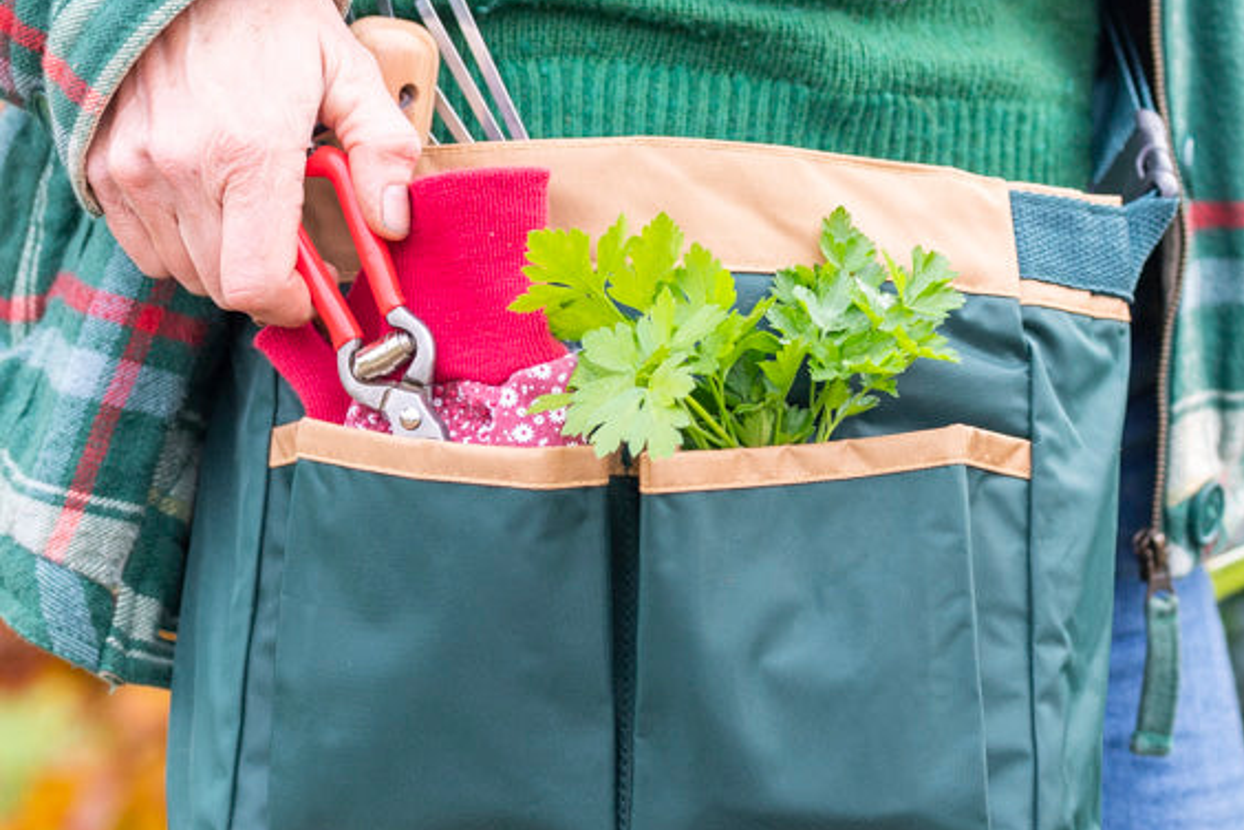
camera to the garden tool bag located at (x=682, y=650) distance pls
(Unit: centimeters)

104.5 centimeters

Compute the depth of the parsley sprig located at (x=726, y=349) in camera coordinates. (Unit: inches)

41.2 inches

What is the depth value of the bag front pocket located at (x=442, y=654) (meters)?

1.040 meters

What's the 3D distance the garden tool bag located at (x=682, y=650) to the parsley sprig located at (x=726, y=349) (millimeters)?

107 millimeters

